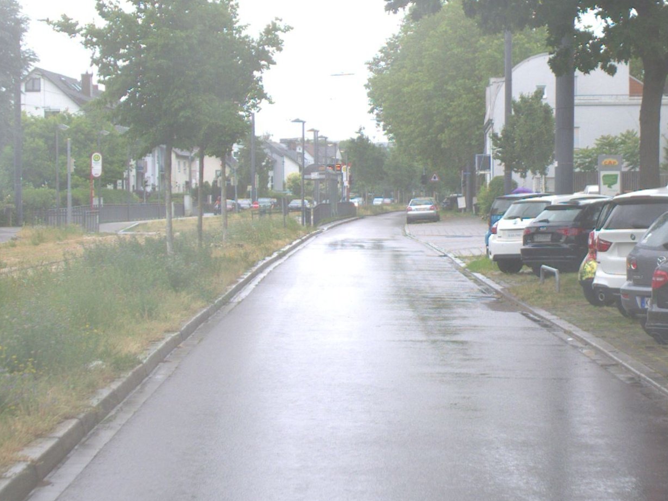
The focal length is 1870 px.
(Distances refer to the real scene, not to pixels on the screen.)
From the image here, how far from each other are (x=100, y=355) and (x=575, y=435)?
160 inches

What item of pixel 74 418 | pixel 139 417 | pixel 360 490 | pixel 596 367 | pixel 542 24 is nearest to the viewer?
pixel 360 490

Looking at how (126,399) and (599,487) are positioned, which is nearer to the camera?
(599,487)

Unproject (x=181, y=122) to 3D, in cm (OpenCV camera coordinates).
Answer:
(-240, -199, 2941)

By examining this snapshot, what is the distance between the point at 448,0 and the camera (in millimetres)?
27506

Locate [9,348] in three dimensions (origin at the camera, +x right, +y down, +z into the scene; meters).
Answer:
(-2.32, 0.70, 13.42)

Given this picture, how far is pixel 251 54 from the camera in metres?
36.1

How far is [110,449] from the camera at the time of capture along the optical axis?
11.3 metres

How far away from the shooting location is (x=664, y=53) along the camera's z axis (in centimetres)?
2787

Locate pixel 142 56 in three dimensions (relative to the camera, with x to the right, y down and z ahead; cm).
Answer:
(-296, -300, 2905)

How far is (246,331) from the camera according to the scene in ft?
68.4

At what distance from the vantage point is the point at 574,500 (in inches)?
393

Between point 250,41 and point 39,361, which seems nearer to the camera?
point 39,361

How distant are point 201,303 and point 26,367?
9263 millimetres

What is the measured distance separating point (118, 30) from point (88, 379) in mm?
16318

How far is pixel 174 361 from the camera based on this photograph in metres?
16.8

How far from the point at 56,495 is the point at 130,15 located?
19.5 meters

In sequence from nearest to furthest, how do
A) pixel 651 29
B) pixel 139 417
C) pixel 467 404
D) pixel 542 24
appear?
pixel 139 417 < pixel 467 404 < pixel 651 29 < pixel 542 24

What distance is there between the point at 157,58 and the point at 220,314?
24.6 ft

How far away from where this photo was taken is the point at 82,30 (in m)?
28.9

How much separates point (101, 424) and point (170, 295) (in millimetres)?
10862

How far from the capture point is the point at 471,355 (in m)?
18.0
